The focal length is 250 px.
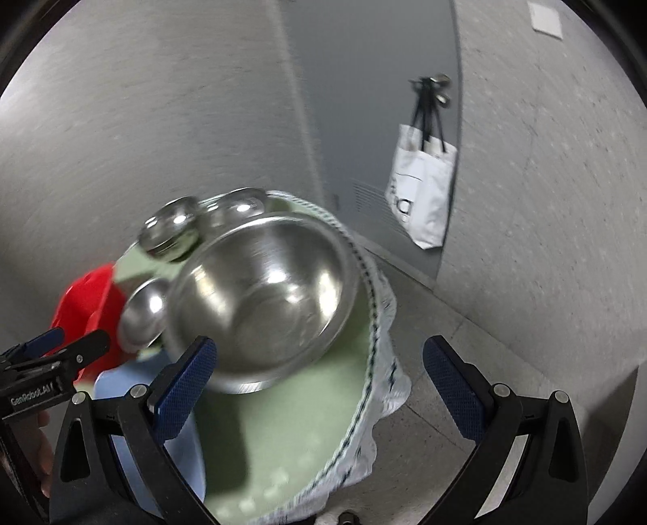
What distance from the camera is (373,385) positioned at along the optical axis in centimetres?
21.3

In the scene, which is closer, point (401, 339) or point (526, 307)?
point (526, 307)

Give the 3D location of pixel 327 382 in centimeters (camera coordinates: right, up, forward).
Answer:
(1.0, -11.0, 22.4)

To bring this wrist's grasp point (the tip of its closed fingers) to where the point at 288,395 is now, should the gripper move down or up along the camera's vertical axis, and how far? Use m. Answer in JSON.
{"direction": "down", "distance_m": 0.089}

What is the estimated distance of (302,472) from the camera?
170 millimetres

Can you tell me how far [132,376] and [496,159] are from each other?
37.64 inches

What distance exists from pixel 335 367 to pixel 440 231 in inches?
32.17

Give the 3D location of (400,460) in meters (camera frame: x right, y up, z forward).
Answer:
(0.341, -0.793, 0.750)

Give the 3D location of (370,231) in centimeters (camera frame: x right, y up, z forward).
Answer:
(32.2, 23.0, 146.6)

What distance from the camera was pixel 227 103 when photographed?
88.2 cm

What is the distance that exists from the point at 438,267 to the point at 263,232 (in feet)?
3.574

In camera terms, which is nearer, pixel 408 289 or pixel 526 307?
pixel 526 307

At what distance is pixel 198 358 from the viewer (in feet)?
0.295

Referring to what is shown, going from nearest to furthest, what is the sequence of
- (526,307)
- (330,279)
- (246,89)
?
(330,279)
(526,307)
(246,89)

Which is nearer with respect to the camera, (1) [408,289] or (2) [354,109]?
(2) [354,109]

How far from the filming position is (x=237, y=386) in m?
0.179

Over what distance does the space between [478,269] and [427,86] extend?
28.94 inches

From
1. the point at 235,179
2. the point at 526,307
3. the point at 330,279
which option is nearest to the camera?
the point at 330,279

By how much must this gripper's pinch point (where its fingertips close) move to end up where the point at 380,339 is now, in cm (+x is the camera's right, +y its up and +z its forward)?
(6.3, -3.5, 11.0)

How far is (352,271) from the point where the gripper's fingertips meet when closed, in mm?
108

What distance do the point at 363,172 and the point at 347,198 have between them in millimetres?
268

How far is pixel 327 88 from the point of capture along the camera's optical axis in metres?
0.962

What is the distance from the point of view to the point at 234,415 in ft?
0.694

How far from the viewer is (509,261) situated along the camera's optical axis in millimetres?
712

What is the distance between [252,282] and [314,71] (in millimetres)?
1189

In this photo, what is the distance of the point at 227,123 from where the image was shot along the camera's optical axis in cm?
94.8

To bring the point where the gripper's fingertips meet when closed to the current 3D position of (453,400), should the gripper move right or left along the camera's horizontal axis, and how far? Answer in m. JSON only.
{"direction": "right", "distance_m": 0.053}
